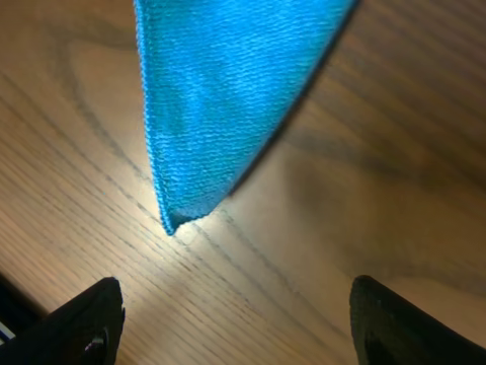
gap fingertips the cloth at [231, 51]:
3.7 inches
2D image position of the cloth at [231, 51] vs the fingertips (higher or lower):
higher
